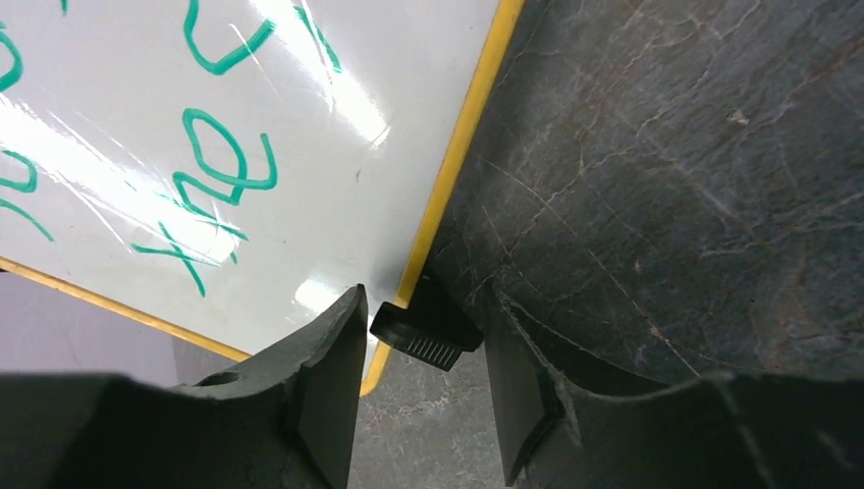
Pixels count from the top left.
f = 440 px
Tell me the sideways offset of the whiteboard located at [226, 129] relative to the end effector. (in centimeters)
Left: 6.3 centimeters.
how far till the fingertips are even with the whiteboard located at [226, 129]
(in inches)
1.4 inches.
